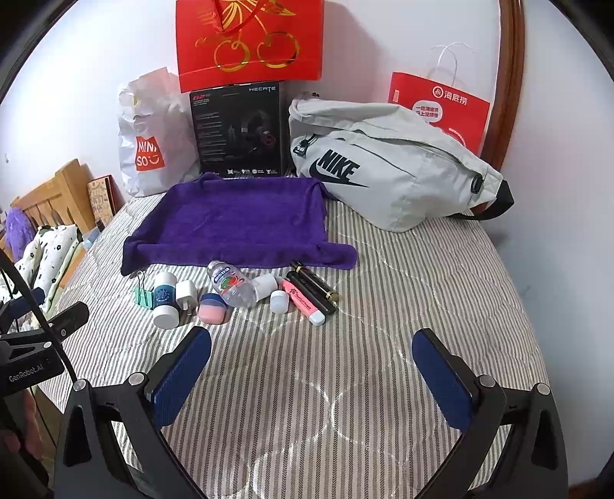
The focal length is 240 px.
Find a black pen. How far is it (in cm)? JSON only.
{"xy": [316, 284], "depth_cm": 30.4}
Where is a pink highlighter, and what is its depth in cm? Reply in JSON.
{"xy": [303, 301], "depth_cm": 29.2}
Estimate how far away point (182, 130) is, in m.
0.428
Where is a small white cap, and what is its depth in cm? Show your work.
Position in the image: (279, 301)
Opposite edges: (279, 289), (279, 313)
Size in the image = 313 - 289 = 24 px
Actual size ≈ 2.9 cm
Depth = focal length * actual size / size in the image = 240 * 2.9 / 24 = 29.0 cm
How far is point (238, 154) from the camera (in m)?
0.498
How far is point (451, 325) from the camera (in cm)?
27.5
